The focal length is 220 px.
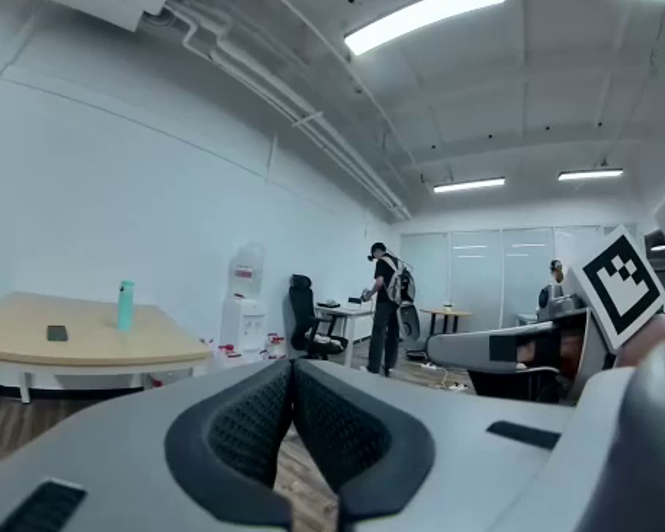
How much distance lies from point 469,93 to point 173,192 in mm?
4551

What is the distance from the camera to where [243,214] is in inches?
89.01

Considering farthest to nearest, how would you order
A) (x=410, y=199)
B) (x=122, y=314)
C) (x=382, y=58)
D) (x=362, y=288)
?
(x=410, y=199), (x=362, y=288), (x=382, y=58), (x=122, y=314)

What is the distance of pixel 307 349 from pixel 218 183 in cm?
213.9

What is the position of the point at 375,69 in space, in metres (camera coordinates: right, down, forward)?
(0.762, -2.894, 2.649)

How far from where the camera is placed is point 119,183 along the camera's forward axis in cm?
119.5

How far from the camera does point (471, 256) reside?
16.956 feet

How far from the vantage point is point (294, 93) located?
1926 mm

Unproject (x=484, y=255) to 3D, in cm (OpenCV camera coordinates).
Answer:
(367.5, -22.4, 501.3)

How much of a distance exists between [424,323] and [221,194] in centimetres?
514.0

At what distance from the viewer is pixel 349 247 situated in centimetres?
432.2

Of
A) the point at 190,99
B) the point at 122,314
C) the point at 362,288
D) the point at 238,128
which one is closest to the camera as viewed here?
the point at 122,314

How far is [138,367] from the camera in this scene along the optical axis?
23.81 inches

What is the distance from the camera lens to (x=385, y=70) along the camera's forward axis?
2667 mm

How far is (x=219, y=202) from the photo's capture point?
2.013 meters

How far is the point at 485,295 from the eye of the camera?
4.846 m

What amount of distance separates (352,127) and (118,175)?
366.1cm

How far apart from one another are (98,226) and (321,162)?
10.843 ft

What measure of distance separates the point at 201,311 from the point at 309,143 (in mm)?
2992

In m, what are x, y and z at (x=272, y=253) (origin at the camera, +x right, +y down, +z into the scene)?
(-0.737, -0.150, 2.646)

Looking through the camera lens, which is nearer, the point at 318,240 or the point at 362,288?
the point at 318,240

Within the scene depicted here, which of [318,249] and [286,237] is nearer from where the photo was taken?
[286,237]

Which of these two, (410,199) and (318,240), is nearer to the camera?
(318,240)
